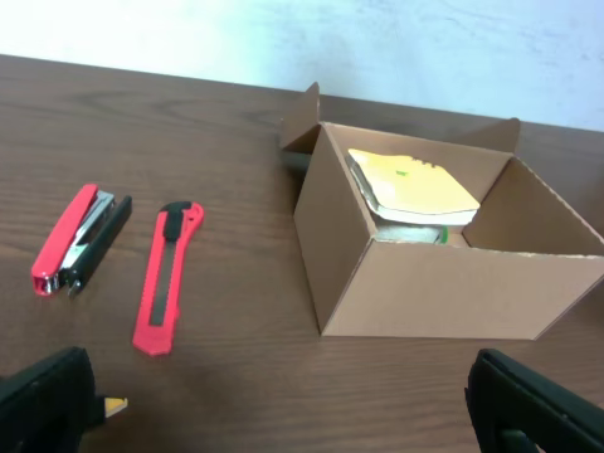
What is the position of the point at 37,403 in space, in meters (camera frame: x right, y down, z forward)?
(-0.049, 0.033, 0.072)

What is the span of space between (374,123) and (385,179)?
0.33 m

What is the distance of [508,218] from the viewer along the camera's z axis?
0.38m

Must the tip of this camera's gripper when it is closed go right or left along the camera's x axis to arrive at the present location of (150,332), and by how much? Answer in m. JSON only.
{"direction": "left", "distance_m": 0.088}

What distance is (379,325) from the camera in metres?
0.29

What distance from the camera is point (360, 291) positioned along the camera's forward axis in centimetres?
26.4

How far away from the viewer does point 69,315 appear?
9.82 inches

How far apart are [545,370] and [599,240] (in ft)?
0.35

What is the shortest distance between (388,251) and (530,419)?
0.550 feet

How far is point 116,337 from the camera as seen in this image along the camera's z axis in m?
0.25

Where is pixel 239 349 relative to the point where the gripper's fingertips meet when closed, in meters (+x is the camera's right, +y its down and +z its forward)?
(-0.035, 0.047, 0.171)

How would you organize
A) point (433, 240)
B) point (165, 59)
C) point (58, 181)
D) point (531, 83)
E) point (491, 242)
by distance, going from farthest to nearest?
point (531, 83) > point (165, 59) > point (491, 242) > point (58, 181) > point (433, 240)

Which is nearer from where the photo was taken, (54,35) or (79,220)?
(79,220)

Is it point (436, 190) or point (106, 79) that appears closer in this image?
point (436, 190)

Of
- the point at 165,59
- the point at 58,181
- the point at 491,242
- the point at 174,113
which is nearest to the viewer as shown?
the point at 58,181

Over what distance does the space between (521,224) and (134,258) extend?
0.33 m

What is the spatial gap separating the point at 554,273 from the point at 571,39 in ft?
2.00

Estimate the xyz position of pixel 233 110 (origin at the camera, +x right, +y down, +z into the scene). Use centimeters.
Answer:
(-8.9, -15.1, 52.5)

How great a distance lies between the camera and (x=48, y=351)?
0.23 m

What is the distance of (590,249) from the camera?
0.996ft

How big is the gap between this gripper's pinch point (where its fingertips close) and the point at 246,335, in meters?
0.19

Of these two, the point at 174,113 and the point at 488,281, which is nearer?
the point at 488,281

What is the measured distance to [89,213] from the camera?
0.971 ft

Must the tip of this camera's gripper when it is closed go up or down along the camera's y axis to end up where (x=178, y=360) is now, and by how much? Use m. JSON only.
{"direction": "down", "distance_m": 0.049}

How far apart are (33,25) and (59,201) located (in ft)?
0.98

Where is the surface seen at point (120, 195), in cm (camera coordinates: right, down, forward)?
(-15.8, -2.7, 34.5)

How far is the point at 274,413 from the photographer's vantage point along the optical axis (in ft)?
0.79
